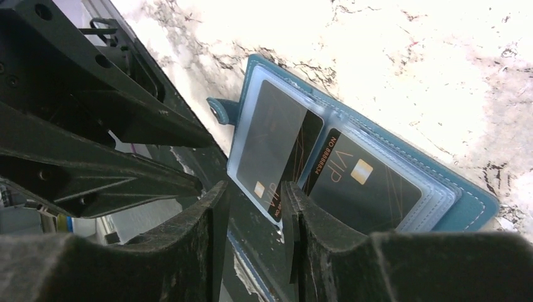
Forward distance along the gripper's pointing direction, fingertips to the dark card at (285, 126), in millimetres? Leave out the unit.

40

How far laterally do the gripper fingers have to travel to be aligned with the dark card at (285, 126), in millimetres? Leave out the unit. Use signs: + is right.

18

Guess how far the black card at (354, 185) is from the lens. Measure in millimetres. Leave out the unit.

140

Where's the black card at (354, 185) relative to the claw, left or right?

right

